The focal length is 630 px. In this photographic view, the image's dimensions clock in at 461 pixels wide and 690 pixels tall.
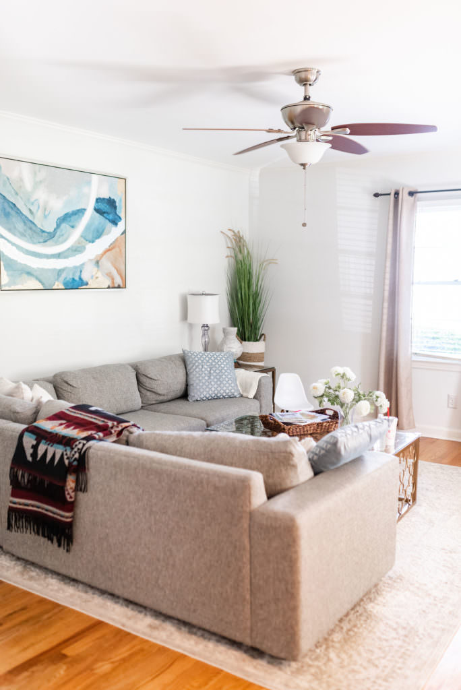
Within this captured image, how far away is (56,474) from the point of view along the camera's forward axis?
2.74 meters

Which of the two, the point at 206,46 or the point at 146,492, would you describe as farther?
the point at 206,46

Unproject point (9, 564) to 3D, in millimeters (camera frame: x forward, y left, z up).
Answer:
(3068, 1073, -1063)

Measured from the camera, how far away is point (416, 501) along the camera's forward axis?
158 inches

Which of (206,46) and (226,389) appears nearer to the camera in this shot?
(206,46)

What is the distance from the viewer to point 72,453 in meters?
2.71

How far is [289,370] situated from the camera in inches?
260

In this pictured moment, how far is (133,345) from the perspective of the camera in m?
5.35

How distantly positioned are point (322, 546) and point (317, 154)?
2.03 m

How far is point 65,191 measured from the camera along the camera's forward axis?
4.60m

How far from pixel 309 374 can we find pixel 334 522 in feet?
13.4

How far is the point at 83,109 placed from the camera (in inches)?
163

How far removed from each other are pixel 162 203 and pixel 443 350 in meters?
2.82

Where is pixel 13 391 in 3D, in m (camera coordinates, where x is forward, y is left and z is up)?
(3.62, 1.24, -0.27)

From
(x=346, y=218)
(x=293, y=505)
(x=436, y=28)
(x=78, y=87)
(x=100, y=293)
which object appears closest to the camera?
(x=293, y=505)

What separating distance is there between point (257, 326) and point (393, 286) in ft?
4.65

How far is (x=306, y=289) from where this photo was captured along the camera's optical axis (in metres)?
6.38

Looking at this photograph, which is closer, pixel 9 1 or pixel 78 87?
pixel 9 1

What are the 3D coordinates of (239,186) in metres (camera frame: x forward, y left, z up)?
(6.46, -0.09, 1.61)

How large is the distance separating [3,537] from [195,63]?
2.58 meters

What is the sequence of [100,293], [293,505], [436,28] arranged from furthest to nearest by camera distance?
1. [100,293]
2. [436,28]
3. [293,505]

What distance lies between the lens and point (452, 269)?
5.62 meters

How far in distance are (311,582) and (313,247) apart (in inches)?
175
